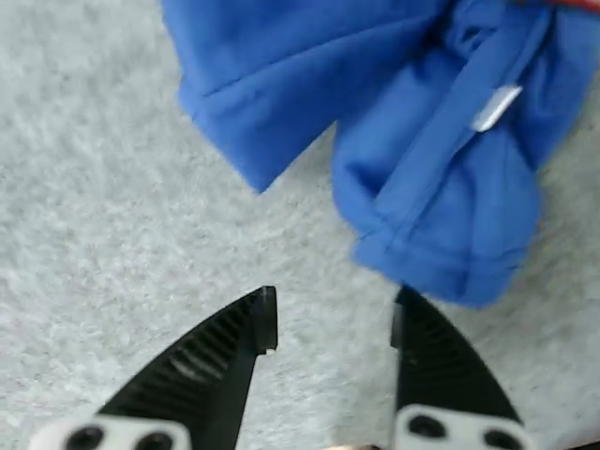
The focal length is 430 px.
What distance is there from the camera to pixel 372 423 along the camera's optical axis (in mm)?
260

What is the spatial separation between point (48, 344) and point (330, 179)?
0.18 metres

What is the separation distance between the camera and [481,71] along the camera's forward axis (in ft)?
0.51

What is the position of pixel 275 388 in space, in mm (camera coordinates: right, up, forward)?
(-9, -98, 251)

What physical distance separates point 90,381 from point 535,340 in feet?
0.83

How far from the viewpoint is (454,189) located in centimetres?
17.2

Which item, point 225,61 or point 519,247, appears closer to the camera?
point 225,61

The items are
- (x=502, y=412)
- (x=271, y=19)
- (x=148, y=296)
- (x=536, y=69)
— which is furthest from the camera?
(x=148, y=296)

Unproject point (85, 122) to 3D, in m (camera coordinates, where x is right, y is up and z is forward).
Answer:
(-0.090, 0.044, 0.190)

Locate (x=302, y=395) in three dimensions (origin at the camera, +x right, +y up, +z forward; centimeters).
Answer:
(0.7, -10.3, 25.2)

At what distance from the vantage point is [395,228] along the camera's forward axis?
0.18 m

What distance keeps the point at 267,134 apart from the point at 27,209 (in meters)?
0.14

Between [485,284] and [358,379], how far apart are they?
101mm

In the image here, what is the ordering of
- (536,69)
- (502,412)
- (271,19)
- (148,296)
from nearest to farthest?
(502,412)
(271,19)
(536,69)
(148,296)

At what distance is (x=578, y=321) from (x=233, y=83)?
21.6 cm

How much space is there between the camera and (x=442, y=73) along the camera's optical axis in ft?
0.54

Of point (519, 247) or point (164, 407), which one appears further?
point (519, 247)

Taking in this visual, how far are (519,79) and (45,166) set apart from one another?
0.20 meters

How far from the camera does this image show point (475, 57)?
15.4 centimetres

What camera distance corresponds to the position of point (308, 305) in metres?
0.23

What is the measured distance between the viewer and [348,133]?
178mm

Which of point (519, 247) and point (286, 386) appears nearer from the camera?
point (519, 247)

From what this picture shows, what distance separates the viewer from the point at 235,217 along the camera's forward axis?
207 mm
